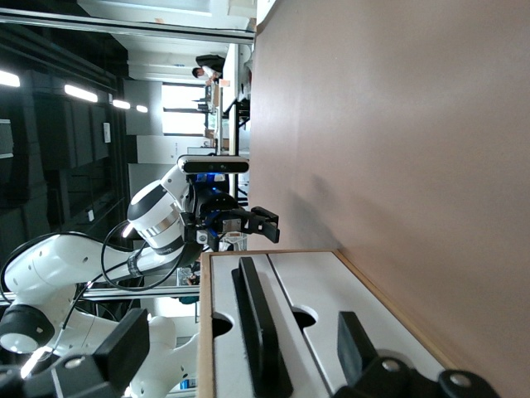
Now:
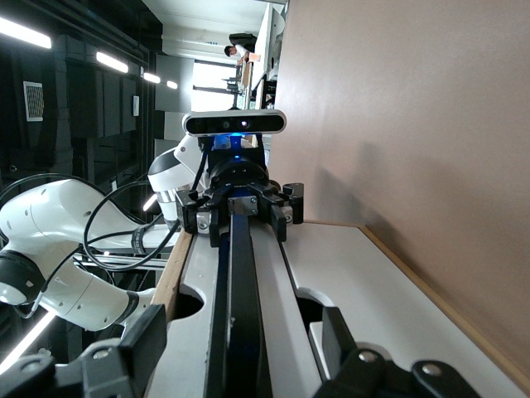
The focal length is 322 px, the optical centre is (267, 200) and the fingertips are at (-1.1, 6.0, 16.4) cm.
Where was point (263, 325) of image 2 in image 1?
[274, 332]
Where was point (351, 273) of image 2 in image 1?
[328, 290]
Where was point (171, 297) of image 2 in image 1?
[211, 321]
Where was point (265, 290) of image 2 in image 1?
[270, 309]
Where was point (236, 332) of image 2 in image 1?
[265, 336]
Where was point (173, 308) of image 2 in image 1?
[213, 329]
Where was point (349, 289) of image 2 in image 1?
[329, 304]
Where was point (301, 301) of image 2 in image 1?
[296, 313]
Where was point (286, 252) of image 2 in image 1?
[280, 278]
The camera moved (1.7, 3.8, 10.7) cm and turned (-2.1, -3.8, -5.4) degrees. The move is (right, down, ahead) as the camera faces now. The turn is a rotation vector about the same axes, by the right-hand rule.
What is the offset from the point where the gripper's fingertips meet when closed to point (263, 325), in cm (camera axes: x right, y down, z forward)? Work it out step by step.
In image 1: (274, 332)
Lens distortion: small
Without the rotation = (274, 332) rotated by (2.1, 3.8, 5.4) degrees = (283, 320)
Disparity in x = 283 - 263 = 20 px
Pixels from centre = 283 - 267 = 16 px
Depth = (focal length × move right - pixels from centre × move ahead) / disparity = (322 × 1.7 - 16 × 10.7) / 20 = (547.4 - 171.2) / 20 = 376.2 / 20 = 18.8 cm
Right of the camera = (x - centre x) × depth / focal length = (263 - 267) × 18.8 / 322 = -0.2 cm
Down from the camera = (y - centre y) × depth / focal length = (325 - 200) × 18.8 / 322 = 7.3 cm
From the fingertips = (right, down, depth) - fingertips = (-0.2, 7.3, 18.8) - (-1.1, 6.0, 16.4) = (0.9, 1.3, 2.4) cm
Would the fingertips close on that exact spot? no
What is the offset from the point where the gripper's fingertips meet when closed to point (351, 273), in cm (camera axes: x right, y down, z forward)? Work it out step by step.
In image 1: (328, 290)
Lens distortion: small
Without the rotation = (328, 290) rotated by (2.1, 3.8, 5.4) degrees = (341, 285)
Disparity in y = 285 - 273 = 12 px
Pixels from centre = 285 - 200 = 85 px
Depth = (focal length × move down - pixels from centre × move ahead) / disparity = (322 × 3.8 - 85 × 10.7) / 12 = (1223.6 - 909.5) / 12 = 314.1 / 12 = 26.2 cm
Right of the camera = (x - centre x) × depth / focal length = (351 - 267) × 26.2 / 322 = 6.8 cm
Down from the camera = (y - centre y) × depth / focal length = (273 - 200) × 26.2 / 322 = 5.9 cm
From the fingertips = (right, down, depth) - fingertips = (6.8, 5.9, 26.2) - (-1.1, 6.0, 16.4) = (7.9, -0.1, 9.8) cm
Would the fingertips close on that exact spot? no
